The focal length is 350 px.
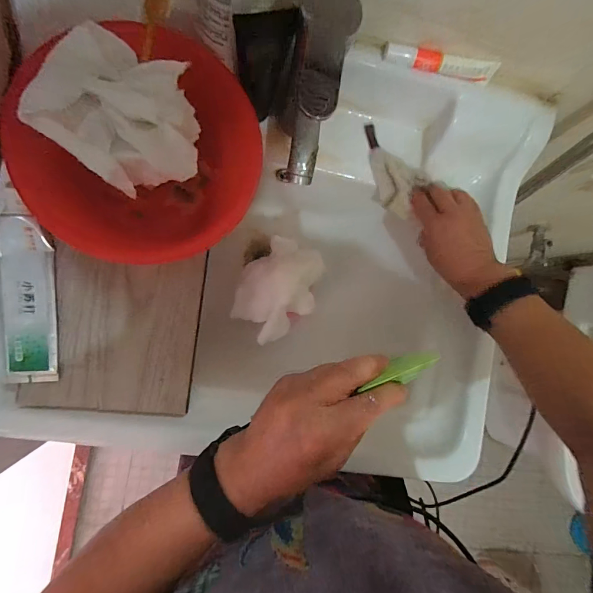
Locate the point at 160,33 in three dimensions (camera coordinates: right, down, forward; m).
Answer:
(-0.129, -0.249, 0.331)

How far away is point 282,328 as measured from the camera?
45.3 cm

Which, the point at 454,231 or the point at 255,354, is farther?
the point at 255,354

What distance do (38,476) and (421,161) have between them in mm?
2092

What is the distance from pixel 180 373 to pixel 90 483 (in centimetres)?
90.1

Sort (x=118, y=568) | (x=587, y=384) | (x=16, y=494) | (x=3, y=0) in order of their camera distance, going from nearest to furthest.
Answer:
(x=118, y=568) → (x=587, y=384) → (x=3, y=0) → (x=16, y=494)

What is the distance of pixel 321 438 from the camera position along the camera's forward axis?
0.703 feet

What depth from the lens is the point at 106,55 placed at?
275mm

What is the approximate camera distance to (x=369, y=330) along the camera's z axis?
0.50 m

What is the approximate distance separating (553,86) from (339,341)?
394mm

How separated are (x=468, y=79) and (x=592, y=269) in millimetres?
798

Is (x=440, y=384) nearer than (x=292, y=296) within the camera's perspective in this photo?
No

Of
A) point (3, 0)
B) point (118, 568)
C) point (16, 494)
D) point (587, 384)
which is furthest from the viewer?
point (16, 494)

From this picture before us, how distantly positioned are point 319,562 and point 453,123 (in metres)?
0.48

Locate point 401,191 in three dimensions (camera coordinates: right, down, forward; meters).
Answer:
(0.137, -0.138, 0.457)

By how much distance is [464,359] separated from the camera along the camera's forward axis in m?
0.45

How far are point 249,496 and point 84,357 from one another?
24.7 centimetres

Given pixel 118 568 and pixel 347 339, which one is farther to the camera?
pixel 347 339

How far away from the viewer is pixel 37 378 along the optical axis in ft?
1.18

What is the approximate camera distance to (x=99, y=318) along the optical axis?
37.7 centimetres

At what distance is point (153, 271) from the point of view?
1.268 feet

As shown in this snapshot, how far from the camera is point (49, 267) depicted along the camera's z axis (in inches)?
14.24

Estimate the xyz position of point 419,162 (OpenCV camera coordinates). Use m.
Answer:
(0.165, -0.180, 0.470)
